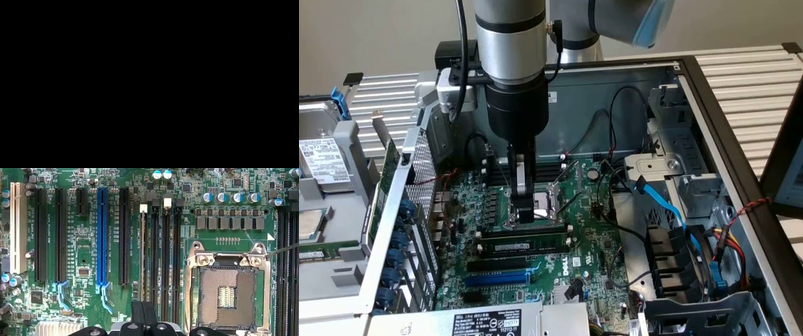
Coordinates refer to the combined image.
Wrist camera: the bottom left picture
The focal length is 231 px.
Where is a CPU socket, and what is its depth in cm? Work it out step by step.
Position in the image: (227, 296)
Opposite edges: (184, 293), (270, 293)
Span in pixels = 270 − 184 = 86 px
Actual span ≈ 7.7 cm
Distance from the camera = focal length × actual span ÷ span in pixels = 231 × 7.7 ÷ 86 = 20.7 cm
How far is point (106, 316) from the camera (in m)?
0.222
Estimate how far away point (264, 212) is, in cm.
20.9
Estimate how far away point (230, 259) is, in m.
0.211
